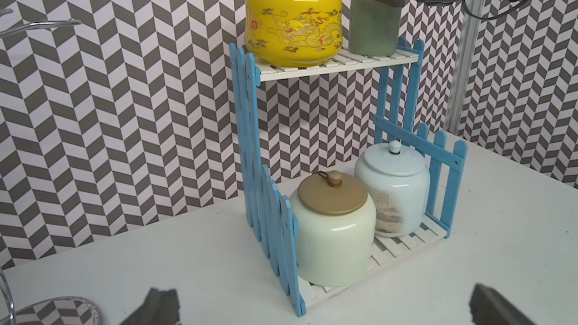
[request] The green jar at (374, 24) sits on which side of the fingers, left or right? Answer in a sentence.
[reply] To grasp the green jar at (374, 24), the jaws have to slide right.
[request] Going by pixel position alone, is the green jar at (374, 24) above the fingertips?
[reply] Yes.
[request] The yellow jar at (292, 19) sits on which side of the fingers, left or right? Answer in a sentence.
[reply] To grasp the yellow jar at (292, 19), the jaws have to slide left.
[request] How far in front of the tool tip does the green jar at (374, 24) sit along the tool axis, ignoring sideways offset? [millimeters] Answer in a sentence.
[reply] Moving straight along its axis, the tool tip reaches the level of the green jar at (374, 24) after 417 millimeters.
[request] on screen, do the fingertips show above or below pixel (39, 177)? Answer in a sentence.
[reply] The fingertips appear below pixel (39, 177) in the 2D image.
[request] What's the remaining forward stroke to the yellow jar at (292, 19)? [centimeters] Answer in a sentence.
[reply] Moving straight along its axis, the tool tip reaches the level of the yellow jar at (292, 19) after 31.4 centimeters.
